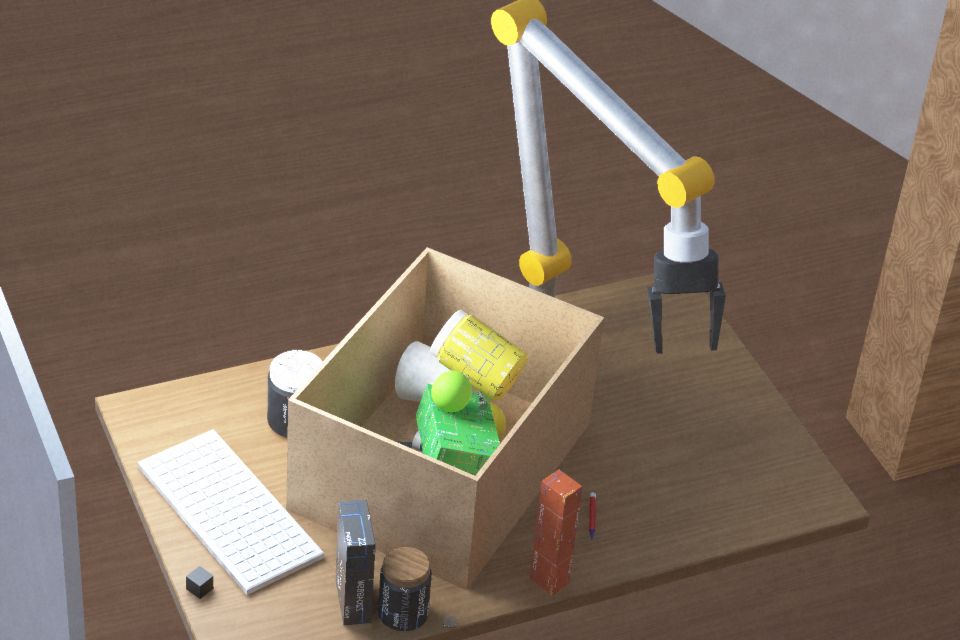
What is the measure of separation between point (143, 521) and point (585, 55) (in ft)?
9.58

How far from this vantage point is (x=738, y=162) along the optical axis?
18.276 feet

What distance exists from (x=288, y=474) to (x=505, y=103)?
2.62 meters

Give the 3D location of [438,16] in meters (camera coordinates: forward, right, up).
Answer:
(5.971, -0.111, 0.813)

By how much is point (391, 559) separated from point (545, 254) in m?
0.63

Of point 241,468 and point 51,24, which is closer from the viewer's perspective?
point 241,468

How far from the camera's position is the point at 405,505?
3.12 meters

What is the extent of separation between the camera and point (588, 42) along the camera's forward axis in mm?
5928

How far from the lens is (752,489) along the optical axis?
3.36 meters

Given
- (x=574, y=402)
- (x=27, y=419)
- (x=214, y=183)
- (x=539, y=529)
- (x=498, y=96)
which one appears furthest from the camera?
(x=498, y=96)

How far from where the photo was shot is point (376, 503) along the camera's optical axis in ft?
10.34

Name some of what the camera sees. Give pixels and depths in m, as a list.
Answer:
- block (199, 582): 3.104 m
- jar (404, 589): 3.039 m

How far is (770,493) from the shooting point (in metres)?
3.35

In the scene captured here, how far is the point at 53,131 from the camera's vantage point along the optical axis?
546.8 cm

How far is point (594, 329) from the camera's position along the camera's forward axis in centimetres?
327.3

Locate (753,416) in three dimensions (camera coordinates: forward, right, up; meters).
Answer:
(3.480, 0.427, -0.151)

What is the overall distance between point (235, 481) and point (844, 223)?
99.30 inches

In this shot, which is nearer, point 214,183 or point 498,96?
point 214,183
